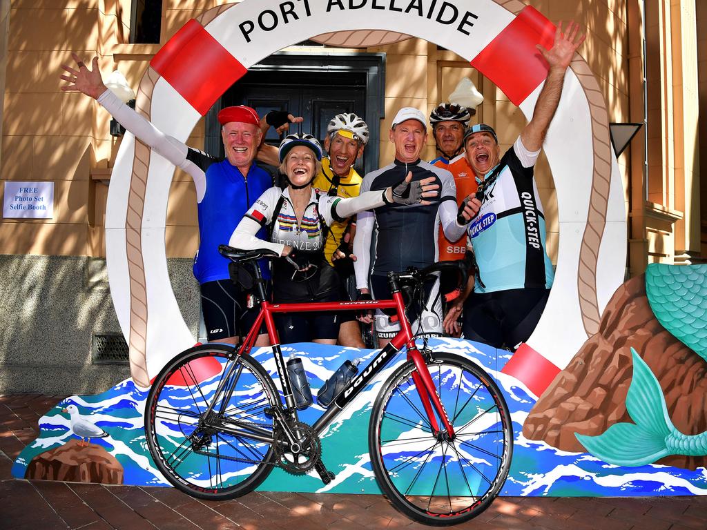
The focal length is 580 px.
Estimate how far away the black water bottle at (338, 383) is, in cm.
302.8
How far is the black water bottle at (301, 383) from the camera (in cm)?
302.0
